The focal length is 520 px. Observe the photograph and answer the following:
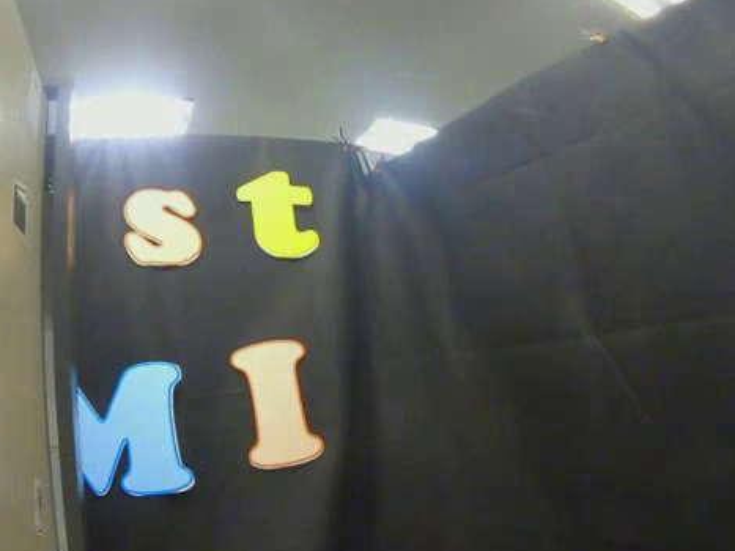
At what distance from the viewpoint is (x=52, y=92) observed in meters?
0.401

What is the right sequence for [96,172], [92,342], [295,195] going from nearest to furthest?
[92,342] < [96,172] < [295,195]

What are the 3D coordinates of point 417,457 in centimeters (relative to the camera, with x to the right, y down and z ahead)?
(11.8, 38.7, 92.8)

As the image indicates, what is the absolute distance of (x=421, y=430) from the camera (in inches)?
37.26

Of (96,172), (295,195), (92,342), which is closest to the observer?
(92,342)

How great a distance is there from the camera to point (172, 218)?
1033 millimetres

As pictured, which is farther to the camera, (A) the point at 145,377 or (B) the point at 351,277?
(B) the point at 351,277

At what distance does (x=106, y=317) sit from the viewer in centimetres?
86.6

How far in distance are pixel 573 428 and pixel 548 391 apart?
3.36 inches

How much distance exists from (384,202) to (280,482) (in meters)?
0.745

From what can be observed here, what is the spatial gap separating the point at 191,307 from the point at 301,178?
489 mm

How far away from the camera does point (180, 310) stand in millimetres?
945

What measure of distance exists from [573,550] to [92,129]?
1.411m

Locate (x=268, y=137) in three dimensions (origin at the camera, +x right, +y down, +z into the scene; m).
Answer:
(-0.231, -0.414, 1.270)

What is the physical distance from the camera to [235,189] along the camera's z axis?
1.142 metres

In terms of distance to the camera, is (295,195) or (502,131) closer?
(502,131)

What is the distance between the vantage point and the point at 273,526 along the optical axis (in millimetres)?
843

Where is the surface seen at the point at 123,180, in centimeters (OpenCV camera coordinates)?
(-52.4, -26.4, 102.2)

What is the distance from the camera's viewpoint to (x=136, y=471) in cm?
76.8

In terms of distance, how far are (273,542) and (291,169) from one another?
38.36 inches

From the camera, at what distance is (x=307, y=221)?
3.883ft

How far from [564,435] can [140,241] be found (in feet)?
2.999

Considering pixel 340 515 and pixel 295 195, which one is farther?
pixel 295 195
